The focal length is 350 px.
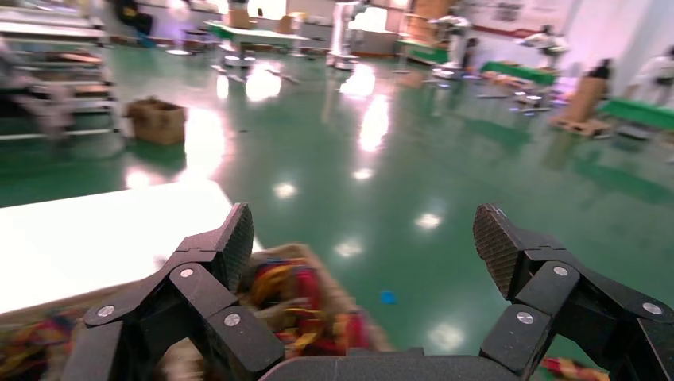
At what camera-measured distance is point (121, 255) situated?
0.777 meters

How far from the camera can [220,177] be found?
2311 millimetres

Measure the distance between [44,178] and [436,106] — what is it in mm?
4389

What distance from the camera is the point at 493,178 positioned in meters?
3.072

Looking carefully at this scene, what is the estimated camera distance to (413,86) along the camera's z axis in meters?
5.709

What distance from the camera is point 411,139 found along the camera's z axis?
3.576 meters

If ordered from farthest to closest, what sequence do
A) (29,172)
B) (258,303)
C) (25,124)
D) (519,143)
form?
(519,143) → (25,124) → (29,172) → (258,303)

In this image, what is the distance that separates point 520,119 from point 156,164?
4.800m

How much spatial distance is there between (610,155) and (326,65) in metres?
4.306

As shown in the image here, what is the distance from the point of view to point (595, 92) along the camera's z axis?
444.1 centimetres

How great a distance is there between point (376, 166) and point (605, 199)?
2088 millimetres

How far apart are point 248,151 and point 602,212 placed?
2.938 meters

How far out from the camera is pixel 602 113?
4.640 metres

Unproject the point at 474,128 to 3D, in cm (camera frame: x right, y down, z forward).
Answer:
(165.1, -80.1, 422.9)

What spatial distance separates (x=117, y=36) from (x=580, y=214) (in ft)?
19.211

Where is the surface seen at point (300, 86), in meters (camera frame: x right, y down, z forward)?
(-0.512, -1.423, 4.546)

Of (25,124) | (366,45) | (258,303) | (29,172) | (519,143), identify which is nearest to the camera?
(258,303)

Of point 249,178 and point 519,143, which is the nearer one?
point 249,178

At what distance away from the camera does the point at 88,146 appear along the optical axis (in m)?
2.363

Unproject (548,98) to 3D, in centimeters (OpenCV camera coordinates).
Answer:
(327.4, -149.5, 536.9)

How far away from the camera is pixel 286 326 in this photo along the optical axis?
15.91 inches

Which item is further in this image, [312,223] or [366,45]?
[366,45]

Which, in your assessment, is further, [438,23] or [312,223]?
[438,23]
